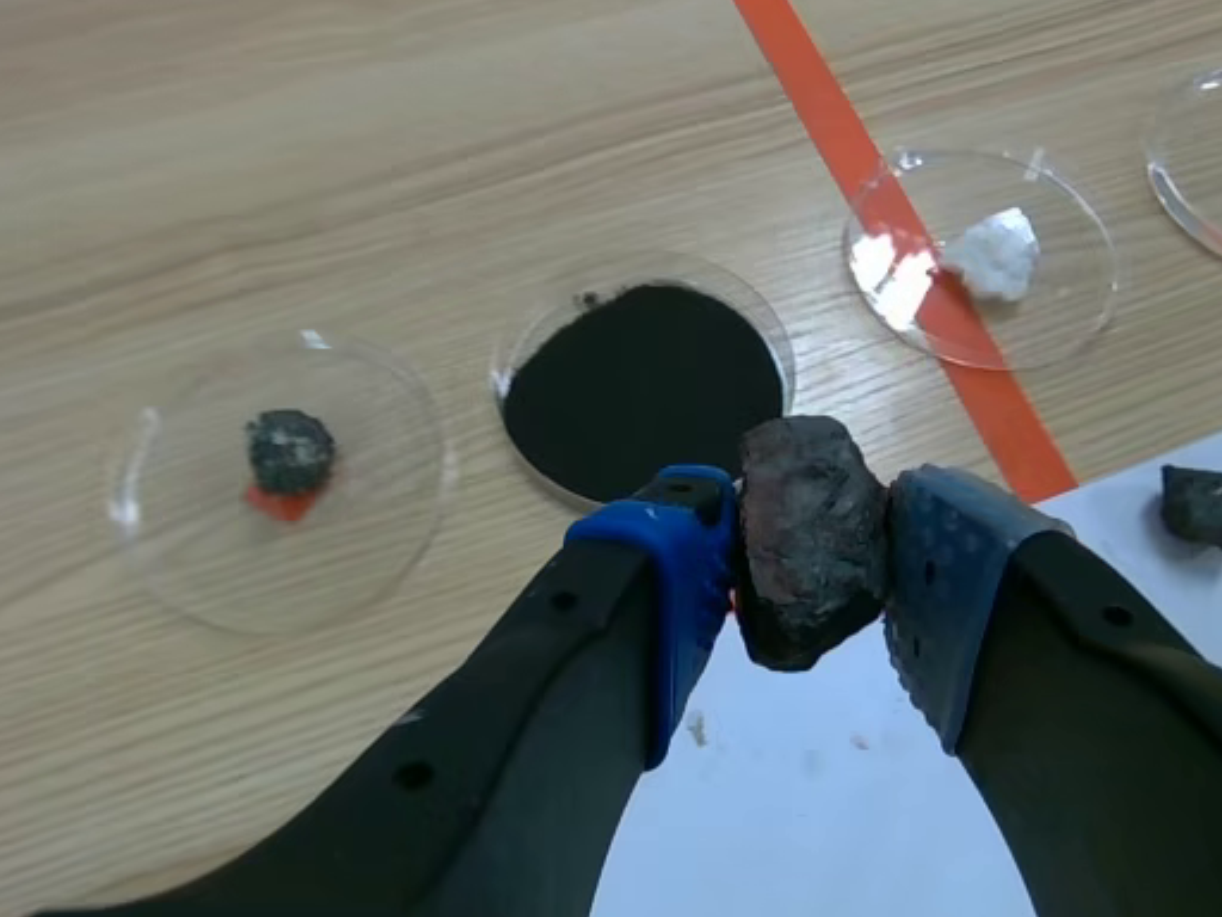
width of the grey speckled stone at <810, 505> in scene: 2.1 cm.
the grey speckled stone at <810, 505> end-to-end length: 3.7 cm.
camera-to-grey speckled stone at <810, 505> distance: 13.6 cm.
